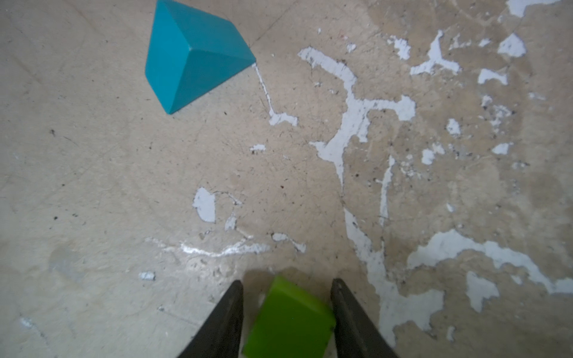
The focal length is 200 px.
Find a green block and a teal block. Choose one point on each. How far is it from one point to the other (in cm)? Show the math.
Green block: pixel (295, 322), depth ~ 8.4 cm
Teal block: pixel (200, 51), depth ~ 9.0 cm
Difference in the image plane ~ 11.8 cm
Depth difference = 9.0 - 8.4 = 0.6 cm
Straight-line distance = sqrt(difference in the image plane**2 + depth difference**2) = sqrt(11.8**2 + 0.6**2) = 11.8 cm
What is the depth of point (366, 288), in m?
0.099
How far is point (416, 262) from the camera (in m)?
0.100
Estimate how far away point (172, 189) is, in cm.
10.7
